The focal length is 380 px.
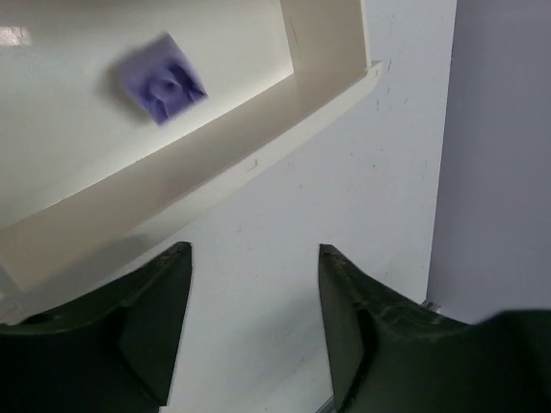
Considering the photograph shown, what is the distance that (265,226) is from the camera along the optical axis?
1.080ft

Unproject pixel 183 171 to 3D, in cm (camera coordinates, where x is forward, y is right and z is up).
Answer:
(20.6, -5.0, 1.9)

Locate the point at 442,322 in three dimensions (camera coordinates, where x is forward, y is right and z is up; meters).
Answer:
(0.074, 0.032, -0.022)

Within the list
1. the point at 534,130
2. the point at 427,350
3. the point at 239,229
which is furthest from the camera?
the point at 534,130

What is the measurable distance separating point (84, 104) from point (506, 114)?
22.30 inches

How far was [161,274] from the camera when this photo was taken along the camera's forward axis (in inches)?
4.14

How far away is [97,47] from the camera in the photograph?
19.9 cm

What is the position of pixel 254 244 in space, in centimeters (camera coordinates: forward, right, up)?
(32.5, -1.8, -3.2)

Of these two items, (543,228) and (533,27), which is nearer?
(533,27)

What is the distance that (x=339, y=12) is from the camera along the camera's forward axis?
0.25m

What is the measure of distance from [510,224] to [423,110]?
0.841ft

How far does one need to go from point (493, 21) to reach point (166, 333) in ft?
1.99

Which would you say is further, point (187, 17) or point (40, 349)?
point (187, 17)

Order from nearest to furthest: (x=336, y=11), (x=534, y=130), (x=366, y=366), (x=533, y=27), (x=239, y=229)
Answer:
(x=366, y=366), (x=336, y=11), (x=239, y=229), (x=533, y=27), (x=534, y=130)

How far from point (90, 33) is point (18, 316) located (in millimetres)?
143

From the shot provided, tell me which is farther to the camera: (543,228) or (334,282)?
(543,228)

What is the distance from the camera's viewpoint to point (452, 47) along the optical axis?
568mm

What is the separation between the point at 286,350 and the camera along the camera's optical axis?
39.7 centimetres

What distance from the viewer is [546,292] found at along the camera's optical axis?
0.60 meters

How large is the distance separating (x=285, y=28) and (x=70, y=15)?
0.16 metres

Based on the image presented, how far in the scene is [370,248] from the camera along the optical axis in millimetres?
479

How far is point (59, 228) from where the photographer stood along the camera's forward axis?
18.1 centimetres

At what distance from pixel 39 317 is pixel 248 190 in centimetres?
23.3
